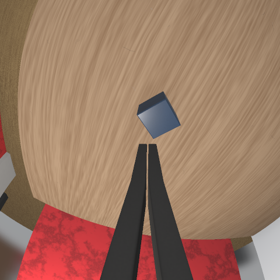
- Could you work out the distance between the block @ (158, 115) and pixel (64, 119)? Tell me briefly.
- Around 5.1 in.
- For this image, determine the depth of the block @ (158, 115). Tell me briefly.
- About 5.5 in.
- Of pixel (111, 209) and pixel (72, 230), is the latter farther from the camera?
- yes
